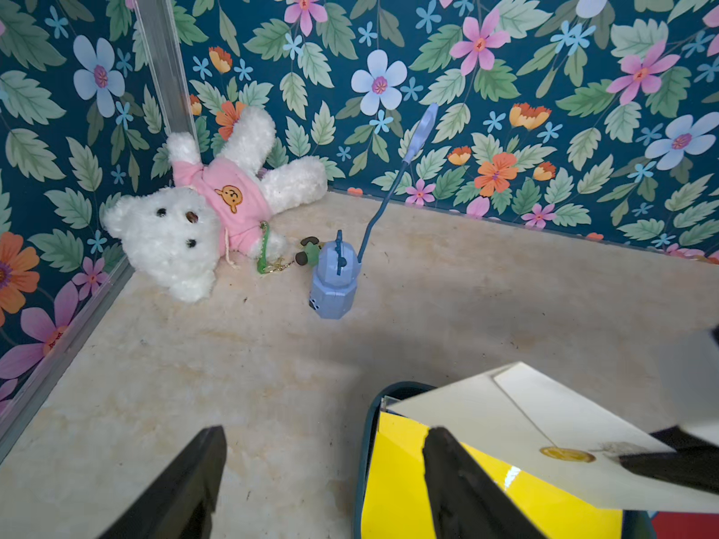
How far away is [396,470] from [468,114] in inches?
20.38

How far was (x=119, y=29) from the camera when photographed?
38.7 centimetres

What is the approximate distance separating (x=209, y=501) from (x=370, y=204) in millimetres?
551

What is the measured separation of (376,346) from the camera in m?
0.40

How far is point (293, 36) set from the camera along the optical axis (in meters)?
0.47

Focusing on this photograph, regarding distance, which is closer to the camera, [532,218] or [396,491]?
[396,491]

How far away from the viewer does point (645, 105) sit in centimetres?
51.8

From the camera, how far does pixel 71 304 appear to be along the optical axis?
36.9 cm

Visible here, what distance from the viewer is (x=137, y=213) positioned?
13.29 inches

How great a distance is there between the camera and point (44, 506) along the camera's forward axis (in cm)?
23.9

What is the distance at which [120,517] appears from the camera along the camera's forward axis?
57mm

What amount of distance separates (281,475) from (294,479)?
1.3 cm

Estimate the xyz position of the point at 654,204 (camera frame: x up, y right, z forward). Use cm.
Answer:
(11.4, 54.8, 62.3)

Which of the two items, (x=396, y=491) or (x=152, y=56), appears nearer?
(x=396, y=491)

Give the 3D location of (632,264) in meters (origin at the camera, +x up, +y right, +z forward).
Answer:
(0.009, 0.510, 0.623)

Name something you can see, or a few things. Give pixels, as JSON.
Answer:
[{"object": "cream envelope", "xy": [494, 420]}]

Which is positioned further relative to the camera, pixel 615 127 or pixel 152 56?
pixel 615 127

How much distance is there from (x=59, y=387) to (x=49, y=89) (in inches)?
12.36
